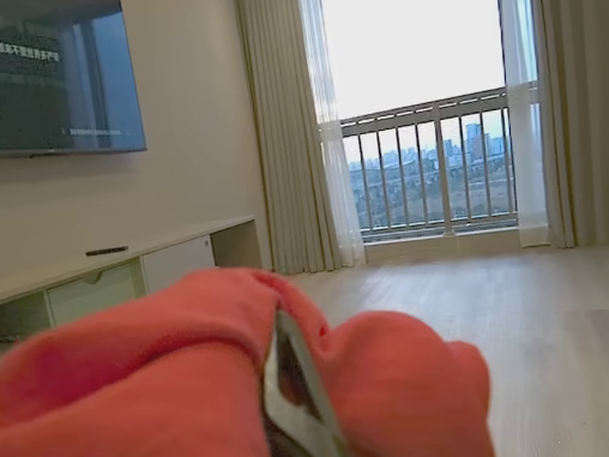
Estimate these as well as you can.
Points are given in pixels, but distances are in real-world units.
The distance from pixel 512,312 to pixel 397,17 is 1.99 m.
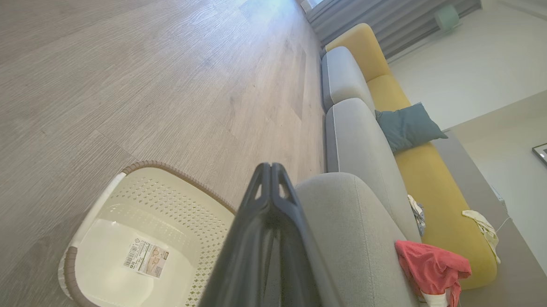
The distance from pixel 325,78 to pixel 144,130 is 2.00 m.
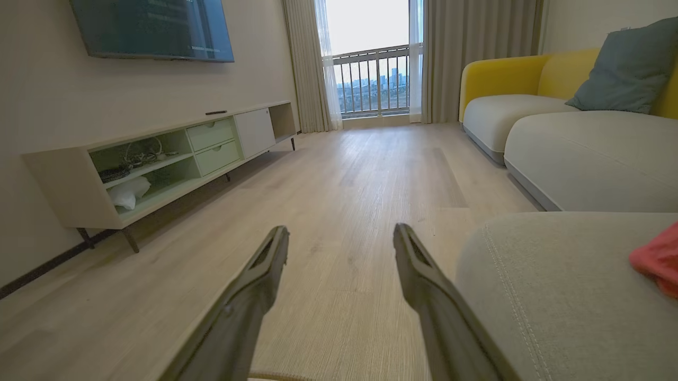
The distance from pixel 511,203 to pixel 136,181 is 1.80 m.
